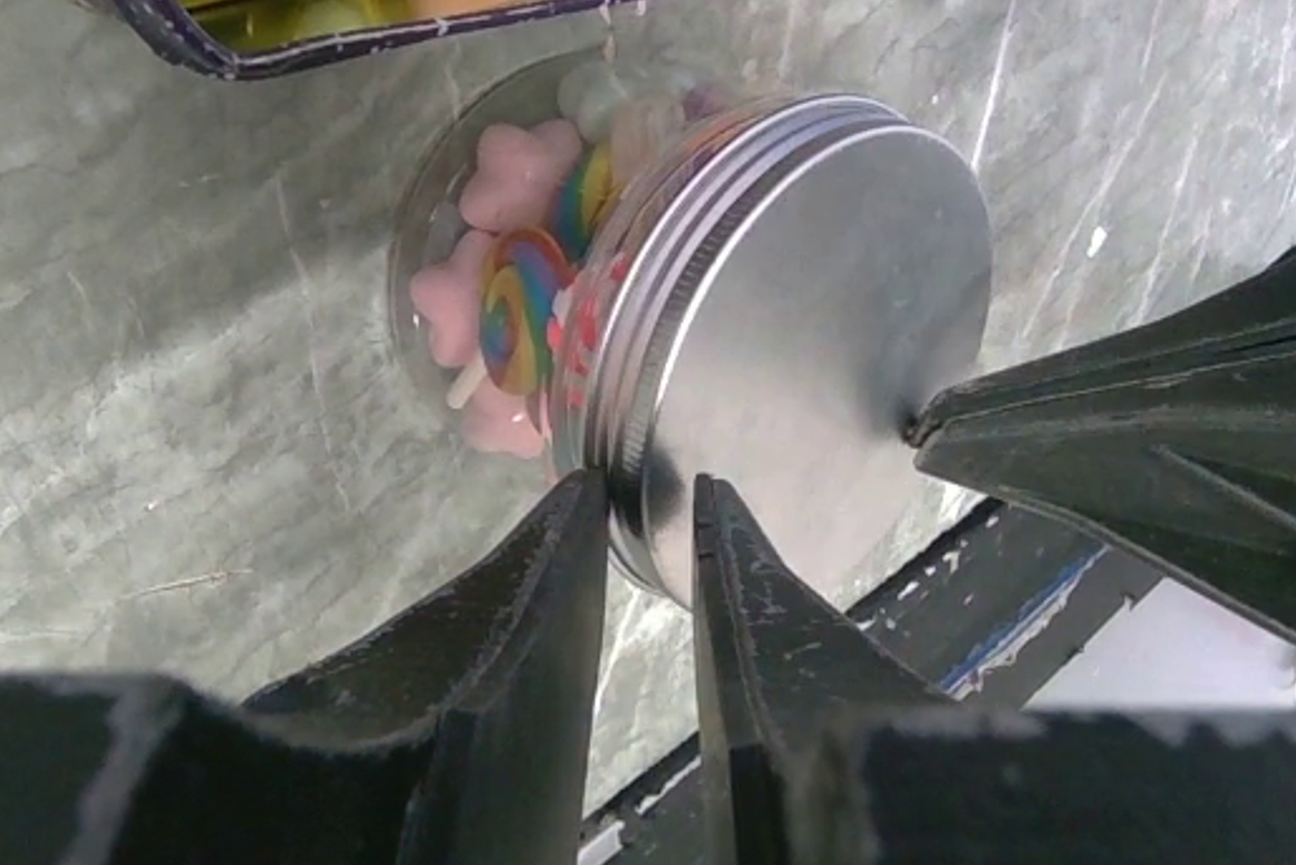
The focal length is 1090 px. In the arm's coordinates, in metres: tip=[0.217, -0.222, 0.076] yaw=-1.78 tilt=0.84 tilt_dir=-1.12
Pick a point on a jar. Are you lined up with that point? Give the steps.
Jar: at (692, 248)
Going straight down, the gripper lands at: (491, 400)
Gap right in the picture ≈ 0.007 m
Gap up in the picture ≈ 0.033 m
Picture right, in the arm's axes = (cos(yaw), sin(yaw)) = (cos(-1.78), sin(-1.78)) = (-0.208, -0.978)
Picture up, in the arm's axes = (-sin(yaw), cos(yaw)) = (0.978, -0.208)
Move = gap right × picture right + gap up × picture up = 0.007 × (-0.208, -0.978) + 0.033 × (0.978, -0.208) = (0.031, -0.014) m
New position = tip + move = (0.217, -0.222) + (0.031, -0.014) = (0.248, -0.236) m
Distance to move = √(0.031² + (-0.014)²) = 0.034 m
Lined up (within 0.02 m)? 0.034 ≥ 0.02, so no
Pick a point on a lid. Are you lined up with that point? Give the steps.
Lid: at (803, 293)
Going straight down, the gripper lands at: (491, 400)
Gap right in the picture ≈ 0.024 m
Gap up in the picture ≈ 0.025 m
Picture right, in the arm's axes = (cos(yaw), sin(yaw)) = (cos(-1.78), sin(-1.78)) = (-0.208, -0.978)
Picture up, in the arm's axes = (-sin(yaw), cos(yaw)) = (0.978, -0.208)
Move = gap right × picture right + gap up × picture up = 0.024 × (-0.208, -0.978) + 0.025 × (0.978, -0.208) = (0.019, -0.029) m
New position = tip + move = (0.217, -0.222) + (0.019, -0.029) = (0.236, -0.251) m
Distance to move = √(0.019² + (-0.029)²) = 0.035 m
Lined up (within 0.02 m)? 0.035 ≥ 0.02, so no
